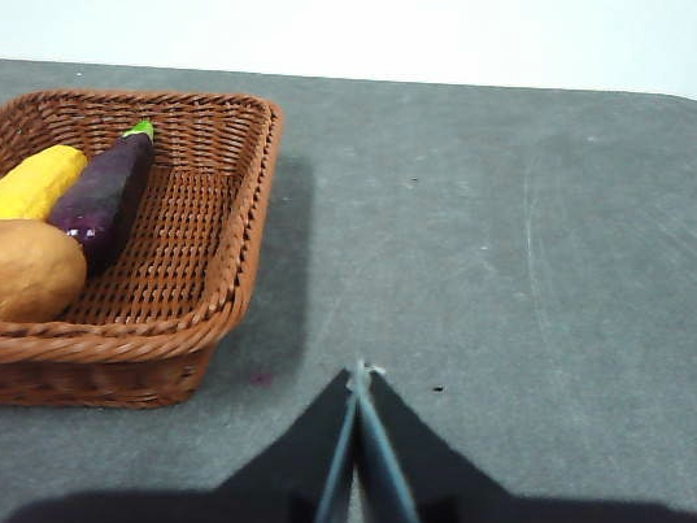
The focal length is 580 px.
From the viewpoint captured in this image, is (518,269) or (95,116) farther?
(95,116)

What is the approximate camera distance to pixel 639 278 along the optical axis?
1.238 feet

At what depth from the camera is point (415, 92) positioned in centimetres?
67.7

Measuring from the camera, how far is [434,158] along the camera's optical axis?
0.523 metres

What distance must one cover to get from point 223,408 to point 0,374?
0.301 ft

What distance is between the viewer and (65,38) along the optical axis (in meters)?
0.697

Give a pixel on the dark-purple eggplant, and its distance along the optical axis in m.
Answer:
[105,194], 0.342 m

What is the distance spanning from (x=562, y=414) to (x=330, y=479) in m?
0.225

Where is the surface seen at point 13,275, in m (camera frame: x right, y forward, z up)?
(-0.144, 0.258, -0.006)

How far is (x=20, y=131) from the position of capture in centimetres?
41.3

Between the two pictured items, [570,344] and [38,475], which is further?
[570,344]

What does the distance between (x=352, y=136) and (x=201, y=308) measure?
1.156 feet

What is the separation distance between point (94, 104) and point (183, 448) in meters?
0.289

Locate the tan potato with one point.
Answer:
[4, 271]

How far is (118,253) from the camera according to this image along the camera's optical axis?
0.341m

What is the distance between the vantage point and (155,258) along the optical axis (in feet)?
1.192

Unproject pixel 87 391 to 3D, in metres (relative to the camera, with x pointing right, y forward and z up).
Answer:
(-0.112, 0.255, -0.056)

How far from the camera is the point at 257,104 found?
43.5 centimetres

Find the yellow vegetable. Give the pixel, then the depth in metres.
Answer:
[27,183], 0.344 metres

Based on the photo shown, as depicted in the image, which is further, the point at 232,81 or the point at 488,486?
the point at 232,81
